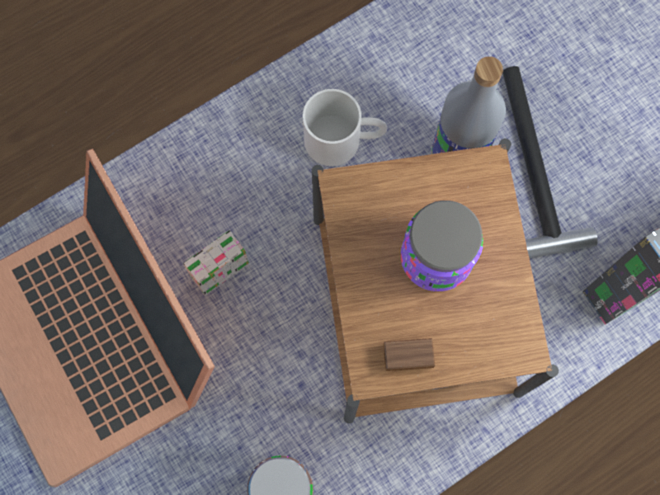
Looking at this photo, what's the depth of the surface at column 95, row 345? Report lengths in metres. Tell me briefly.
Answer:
Roughly 1.34 m from the viewpoint.
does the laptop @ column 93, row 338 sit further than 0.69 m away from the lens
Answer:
Yes
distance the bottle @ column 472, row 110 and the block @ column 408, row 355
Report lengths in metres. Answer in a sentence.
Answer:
They're about 0.30 m apart.
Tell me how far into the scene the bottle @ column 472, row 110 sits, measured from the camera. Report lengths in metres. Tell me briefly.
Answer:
Approximately 1.20 m.
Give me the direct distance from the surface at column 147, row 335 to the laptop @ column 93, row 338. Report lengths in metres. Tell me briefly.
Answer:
About 0.07 m.
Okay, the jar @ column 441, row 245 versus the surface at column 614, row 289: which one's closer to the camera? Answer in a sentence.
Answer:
It looks like the jar @ column 441, row 245 is nearer.
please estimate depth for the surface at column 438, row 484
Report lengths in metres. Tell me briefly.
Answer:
Close to 1.30 m.
